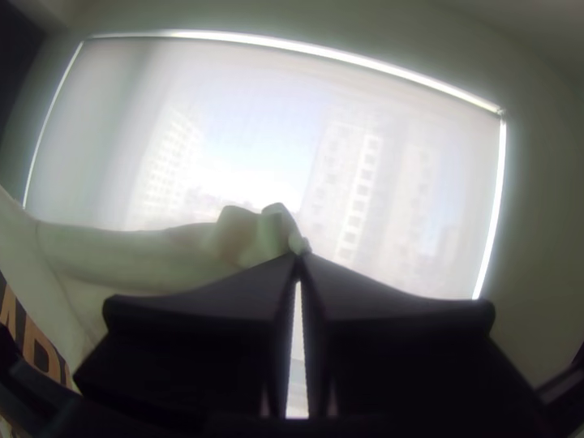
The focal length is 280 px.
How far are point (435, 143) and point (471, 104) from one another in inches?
9.05

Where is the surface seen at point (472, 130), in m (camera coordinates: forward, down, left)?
(0.751, -0.276, -0.601)

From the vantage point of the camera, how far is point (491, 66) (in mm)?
720

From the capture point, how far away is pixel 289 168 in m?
0.792

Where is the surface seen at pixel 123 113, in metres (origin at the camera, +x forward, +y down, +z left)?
(0.849, -0.374, 0.636)

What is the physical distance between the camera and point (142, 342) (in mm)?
39

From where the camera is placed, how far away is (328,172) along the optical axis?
2.573 feet

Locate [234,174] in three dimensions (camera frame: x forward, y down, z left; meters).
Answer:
(0.805, -0.128, 0.172)

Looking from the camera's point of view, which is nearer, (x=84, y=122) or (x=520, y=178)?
(x=520, y=178)

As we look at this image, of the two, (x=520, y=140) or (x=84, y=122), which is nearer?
(x=520, y=140)

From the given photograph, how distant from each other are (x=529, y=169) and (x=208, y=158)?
43.79 inches

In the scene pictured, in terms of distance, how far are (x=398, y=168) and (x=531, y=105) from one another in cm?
67.1

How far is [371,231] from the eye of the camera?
77.2 centimetres

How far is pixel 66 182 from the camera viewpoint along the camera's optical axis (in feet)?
2.832

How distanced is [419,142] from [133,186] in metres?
0.943

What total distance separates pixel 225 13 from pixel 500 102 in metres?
1.067

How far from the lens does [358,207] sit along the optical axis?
2.545ft

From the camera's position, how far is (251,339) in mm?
39

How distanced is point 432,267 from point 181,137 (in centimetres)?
88.3

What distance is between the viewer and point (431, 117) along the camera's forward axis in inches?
30.06
